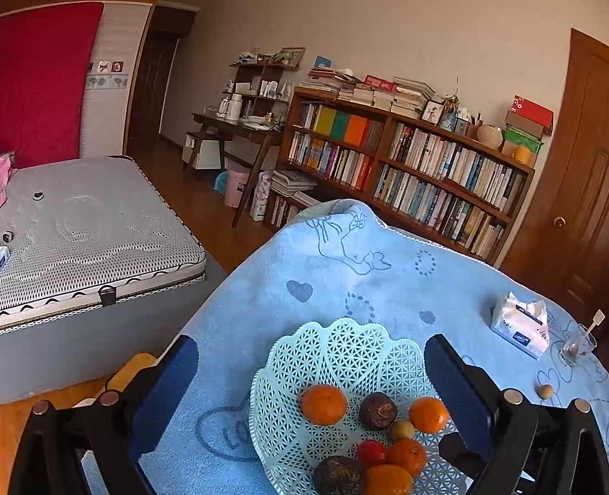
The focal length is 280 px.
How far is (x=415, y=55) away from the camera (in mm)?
1335

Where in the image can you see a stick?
[596, 320]

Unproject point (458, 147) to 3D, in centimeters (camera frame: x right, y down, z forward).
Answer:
(78.6, -52.1, 123.4)

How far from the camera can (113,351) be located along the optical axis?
2.408ft

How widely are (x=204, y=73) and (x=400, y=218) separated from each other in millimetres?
3490

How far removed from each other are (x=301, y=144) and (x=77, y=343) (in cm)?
183.7

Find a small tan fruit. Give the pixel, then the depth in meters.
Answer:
(403, 430), 0.212 meters

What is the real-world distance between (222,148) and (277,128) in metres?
1.18

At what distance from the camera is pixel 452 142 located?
1.25m

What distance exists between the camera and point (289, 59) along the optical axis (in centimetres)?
208.9

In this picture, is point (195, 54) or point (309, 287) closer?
point (309, 287)

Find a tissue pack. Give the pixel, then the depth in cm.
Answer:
[521, 326], 37.9 cm

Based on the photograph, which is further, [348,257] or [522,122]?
[522,122]

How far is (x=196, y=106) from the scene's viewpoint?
3.49m

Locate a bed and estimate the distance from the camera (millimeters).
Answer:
[82,234], 894 millimeters

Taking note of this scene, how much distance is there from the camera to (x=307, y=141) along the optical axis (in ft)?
6.35

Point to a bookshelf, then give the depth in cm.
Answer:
[404, 165], 142.5 cm

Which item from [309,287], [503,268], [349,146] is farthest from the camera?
[349,146]

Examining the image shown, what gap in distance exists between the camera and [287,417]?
211 millimetres

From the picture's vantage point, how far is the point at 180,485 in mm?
128

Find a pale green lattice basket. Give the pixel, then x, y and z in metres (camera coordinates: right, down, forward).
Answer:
(335, 353), at (0.032, 0.108, 0.274)

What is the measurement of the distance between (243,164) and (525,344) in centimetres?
282.7

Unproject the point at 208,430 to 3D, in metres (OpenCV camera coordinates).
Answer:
(-0.071, 0.132, 0.167)
